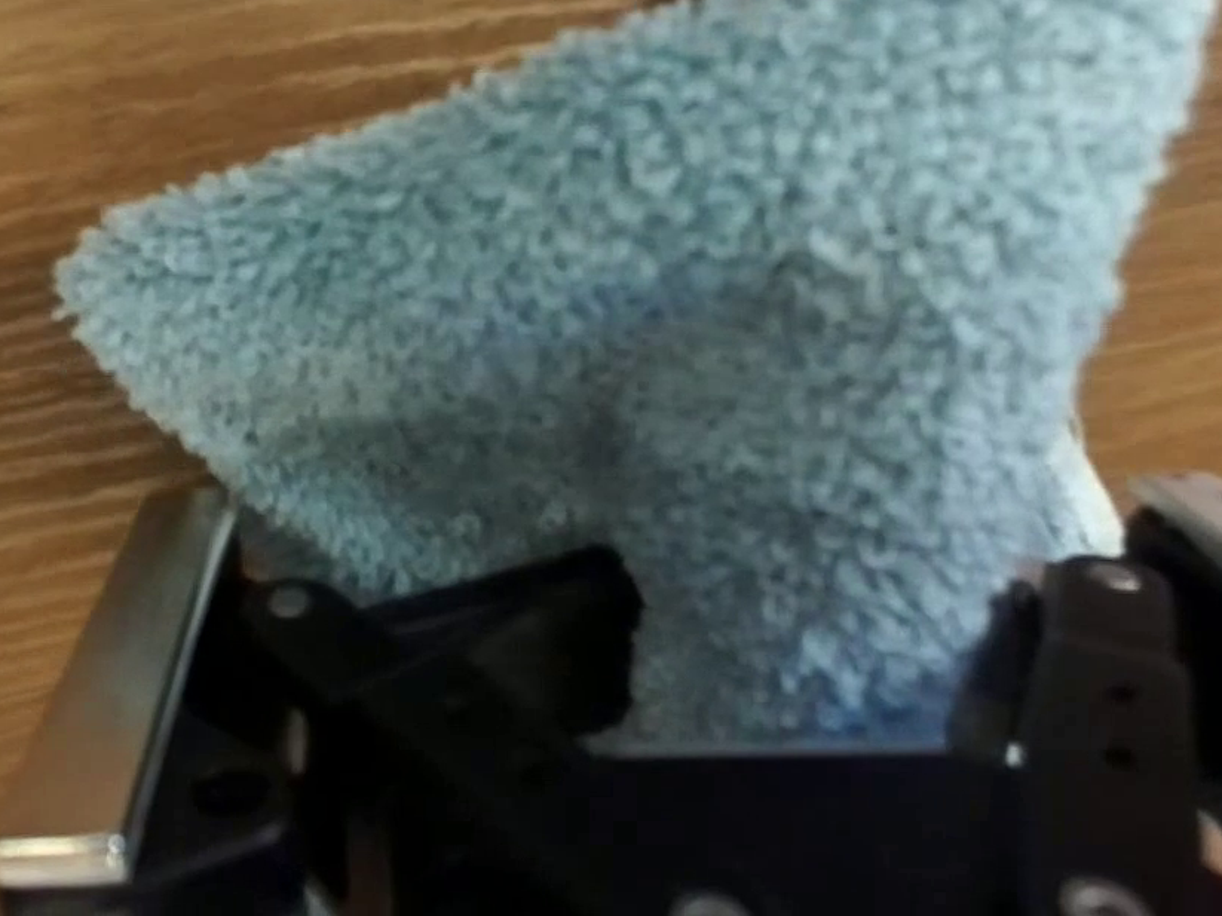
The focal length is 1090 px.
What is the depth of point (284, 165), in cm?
13.4
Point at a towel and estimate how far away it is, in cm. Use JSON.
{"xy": [665, 305], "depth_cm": 13.1}
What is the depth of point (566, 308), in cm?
13.2
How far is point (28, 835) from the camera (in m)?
0.08
